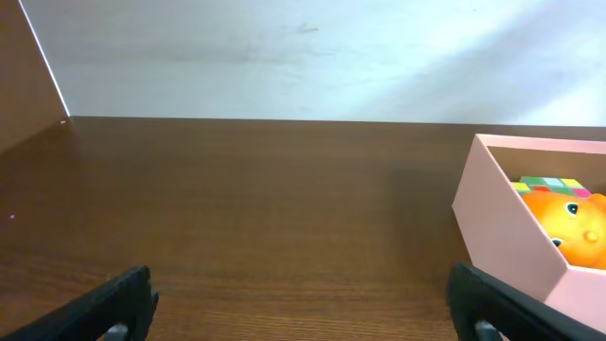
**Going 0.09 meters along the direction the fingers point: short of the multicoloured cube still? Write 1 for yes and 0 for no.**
1

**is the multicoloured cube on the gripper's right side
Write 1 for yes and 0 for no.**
1

